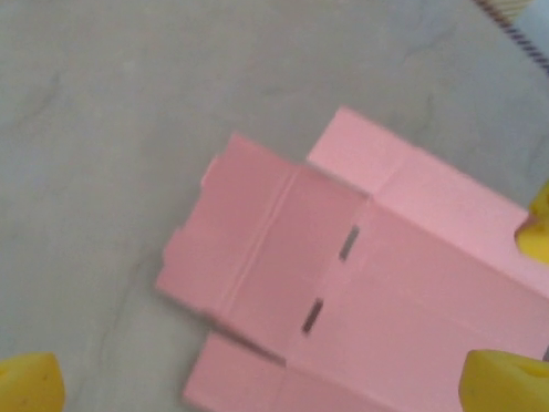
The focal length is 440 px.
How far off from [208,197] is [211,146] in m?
0.087

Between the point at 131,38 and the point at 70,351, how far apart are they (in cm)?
24.4

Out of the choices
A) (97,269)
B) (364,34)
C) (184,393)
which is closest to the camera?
(184,393)

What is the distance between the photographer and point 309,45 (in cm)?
42.3

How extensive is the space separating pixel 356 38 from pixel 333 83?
0.089m

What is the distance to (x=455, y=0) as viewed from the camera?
0.598m

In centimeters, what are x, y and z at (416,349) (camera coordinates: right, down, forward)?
(7.9, 8.0, 24.4)

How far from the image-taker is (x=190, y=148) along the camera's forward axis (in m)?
0.308

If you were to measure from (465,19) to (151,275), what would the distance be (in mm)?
539

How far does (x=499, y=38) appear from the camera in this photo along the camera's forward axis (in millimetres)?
587

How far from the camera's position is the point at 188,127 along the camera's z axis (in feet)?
1.040

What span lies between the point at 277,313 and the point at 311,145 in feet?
0.536

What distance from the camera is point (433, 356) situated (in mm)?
246

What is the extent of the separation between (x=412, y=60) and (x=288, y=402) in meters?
0.389

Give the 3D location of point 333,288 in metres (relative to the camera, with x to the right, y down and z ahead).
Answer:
(0.032, 0.045, 0.237)

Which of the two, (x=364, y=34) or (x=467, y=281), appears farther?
(x=364, y=34)

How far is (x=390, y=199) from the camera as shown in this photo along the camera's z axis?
0.782 feet

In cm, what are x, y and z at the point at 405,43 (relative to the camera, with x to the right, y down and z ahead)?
(14.6, -18.1, 49.0)

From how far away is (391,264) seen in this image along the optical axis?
244mm

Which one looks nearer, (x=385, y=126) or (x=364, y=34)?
(x=385, y=126)

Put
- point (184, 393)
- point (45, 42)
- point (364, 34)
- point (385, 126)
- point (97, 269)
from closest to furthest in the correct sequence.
point (184, 393) < point (97, 269) < point (45, 42) < point (385, 126) < point (364, 34)

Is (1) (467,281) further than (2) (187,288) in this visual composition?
Yes

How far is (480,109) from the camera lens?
1.565ft
